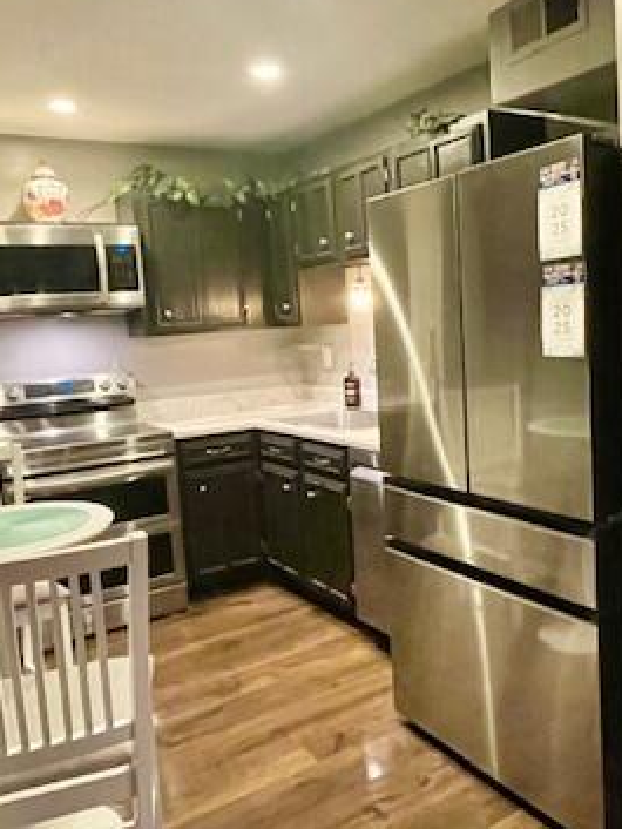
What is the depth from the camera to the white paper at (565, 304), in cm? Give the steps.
Edge pixels: (562, 262), (564, 359)
Physical span parallel to the image plane ≈ 23.9 cm
Apparent span = √((564 − 562)² + (359 − 262)²) = 97 px
Focal length ≈ 670 px
Distance = focal length × physical span ÷ apparent span = 670 × 23.9 ÷ 97 = 165.1 cm
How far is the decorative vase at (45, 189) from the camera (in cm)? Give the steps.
Edge pixels: (44, 164), (44, 221)
Physical span parallel to the image plane ≈ 30.4 cm
Apparent span = 221 − 164 = 57 px
Distance = focal length × physical span ÷ apparent span = 670 × 30.4 ÷ 57 = 357.3 cm
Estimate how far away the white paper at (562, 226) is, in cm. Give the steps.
Edge pixels: (559, 183), (560, 260)
Physical span parallel to the image plane ≈ 18.8 cm
Apparent span = √((560 − 559)² + (260 − 183)²) = 77 px
Distance = focal length × physical span ÷ apparent span = 670 × 18.8 ÷ 77 = 163.6 cm
